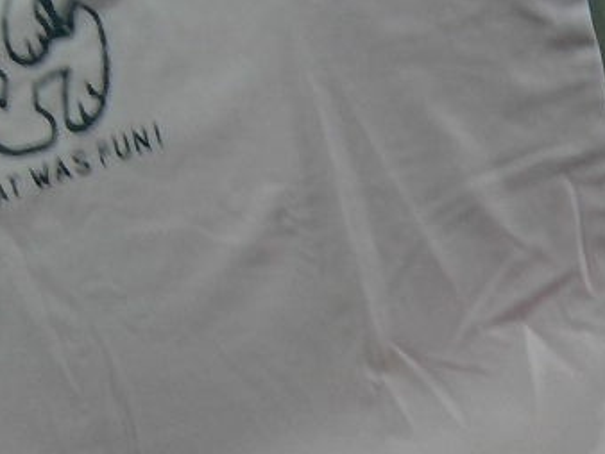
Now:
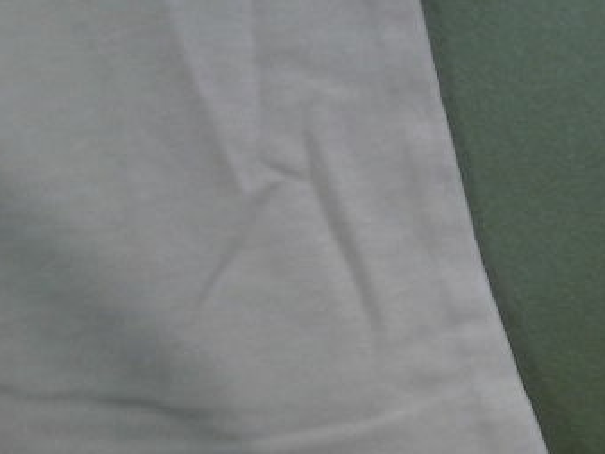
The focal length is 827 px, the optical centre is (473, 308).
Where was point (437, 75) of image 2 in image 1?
out of view
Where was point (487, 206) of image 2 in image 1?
out of view
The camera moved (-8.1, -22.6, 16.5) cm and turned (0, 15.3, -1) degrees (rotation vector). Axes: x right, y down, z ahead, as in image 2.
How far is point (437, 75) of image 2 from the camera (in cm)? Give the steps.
Match in image 1: out of view, so can't triangulate
Depth ~ 14.5 cm
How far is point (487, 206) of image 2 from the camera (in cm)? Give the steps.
Match in image 1: out of view, so can't triangulate
Depth ~ 14.5 cm
